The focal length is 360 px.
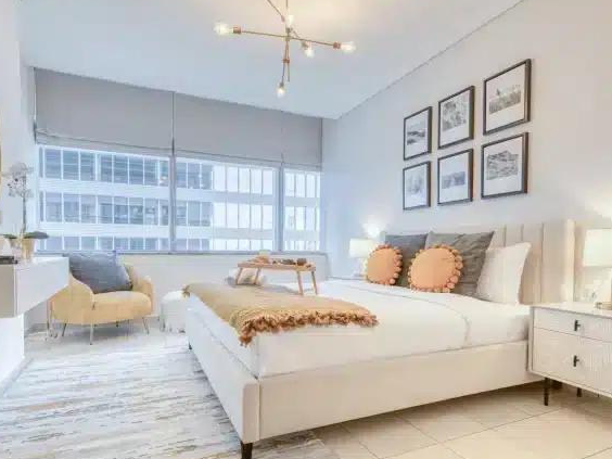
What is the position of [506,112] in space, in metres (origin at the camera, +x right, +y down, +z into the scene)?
(1.58, -0.93, 2.97)

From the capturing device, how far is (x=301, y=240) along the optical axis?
5777mm

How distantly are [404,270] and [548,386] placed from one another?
130 centimetres

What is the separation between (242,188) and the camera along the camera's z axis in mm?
5362

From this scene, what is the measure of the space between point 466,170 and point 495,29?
116cm

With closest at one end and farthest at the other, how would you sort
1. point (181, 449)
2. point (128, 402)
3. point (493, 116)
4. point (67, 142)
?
point (181, 449) < point (128, 402) < point (493, 116) < point (67, 142)

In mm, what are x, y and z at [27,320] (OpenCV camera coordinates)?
(-3019, 988, 3652)

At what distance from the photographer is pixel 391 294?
2778 mm

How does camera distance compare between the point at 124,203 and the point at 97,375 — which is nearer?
the point at 97,375

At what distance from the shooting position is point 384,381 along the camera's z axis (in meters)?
1.87

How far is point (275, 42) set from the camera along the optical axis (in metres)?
3.38

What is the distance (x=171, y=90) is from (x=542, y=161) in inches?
158

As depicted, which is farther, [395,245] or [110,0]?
[395,245]

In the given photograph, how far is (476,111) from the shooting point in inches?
128

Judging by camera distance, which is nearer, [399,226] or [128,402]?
[128,402]

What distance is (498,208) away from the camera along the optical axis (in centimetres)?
309

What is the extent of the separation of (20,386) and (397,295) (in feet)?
8.90

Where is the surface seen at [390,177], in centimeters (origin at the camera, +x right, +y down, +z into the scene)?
(98, -62, 433)

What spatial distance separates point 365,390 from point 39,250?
13.4 ft

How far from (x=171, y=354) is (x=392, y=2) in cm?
342

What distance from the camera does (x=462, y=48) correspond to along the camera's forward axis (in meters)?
3.37

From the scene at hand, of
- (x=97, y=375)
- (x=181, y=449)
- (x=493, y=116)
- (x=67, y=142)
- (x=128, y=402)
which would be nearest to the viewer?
(x=181, y=449)

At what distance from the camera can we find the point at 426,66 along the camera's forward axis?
12.4 feet
